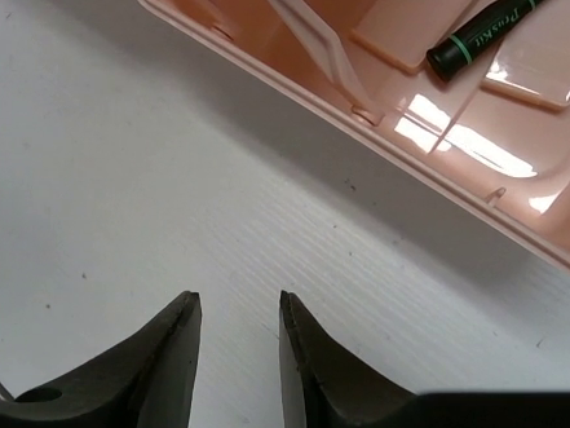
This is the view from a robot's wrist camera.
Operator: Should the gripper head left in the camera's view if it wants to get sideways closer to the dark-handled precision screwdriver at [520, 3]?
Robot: No.
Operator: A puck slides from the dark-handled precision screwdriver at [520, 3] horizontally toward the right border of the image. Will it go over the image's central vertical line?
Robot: No.
